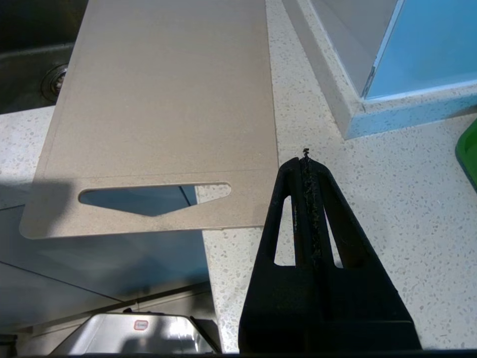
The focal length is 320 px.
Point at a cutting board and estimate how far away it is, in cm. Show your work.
Pixel: (162, 122)
Opposite edges: (52, 119), (274, 119)
Apparent span = 274 − 52 = 222 px
Physical span ≈ 25.5 cm
Depth = focal length × physical span ÷ apparent span = 320 × 25.5 ÷ 222 = 36.8 cm
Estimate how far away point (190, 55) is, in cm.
41.2
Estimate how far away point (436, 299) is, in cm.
28.3
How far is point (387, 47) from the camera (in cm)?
27.3
